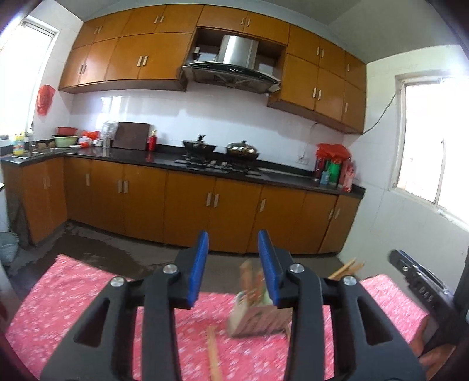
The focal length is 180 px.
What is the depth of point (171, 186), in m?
1.322
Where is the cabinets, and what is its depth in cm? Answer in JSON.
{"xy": [188, 205], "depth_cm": 137.9}
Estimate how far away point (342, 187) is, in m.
1.669
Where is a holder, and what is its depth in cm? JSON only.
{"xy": [258, 318], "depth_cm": 25.9}
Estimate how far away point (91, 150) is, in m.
1.348
